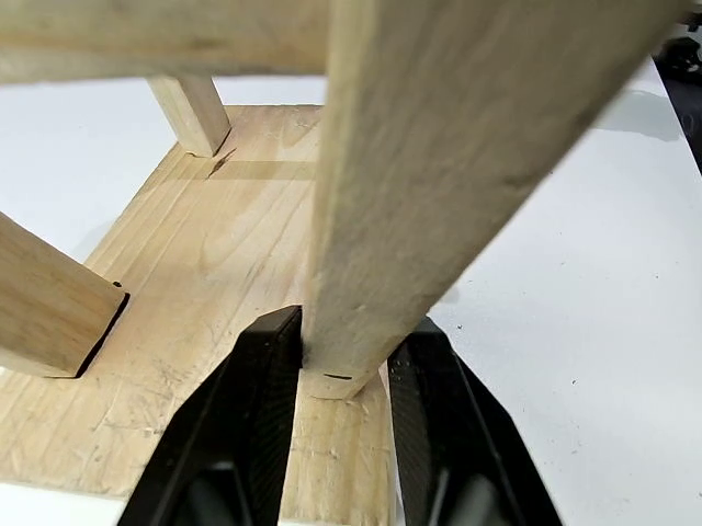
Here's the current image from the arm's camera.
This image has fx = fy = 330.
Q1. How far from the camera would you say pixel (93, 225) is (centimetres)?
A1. 20.7 centimetres.

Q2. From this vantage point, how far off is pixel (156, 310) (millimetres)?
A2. Close to 147 millimetres.

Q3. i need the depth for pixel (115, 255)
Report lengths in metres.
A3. Around 0.173 metres.

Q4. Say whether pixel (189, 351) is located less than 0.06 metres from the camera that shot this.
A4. No.

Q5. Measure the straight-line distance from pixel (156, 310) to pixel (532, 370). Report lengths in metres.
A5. 0.167 metres

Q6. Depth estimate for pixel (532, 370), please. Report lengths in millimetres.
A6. About 146 millimetres from the camera.

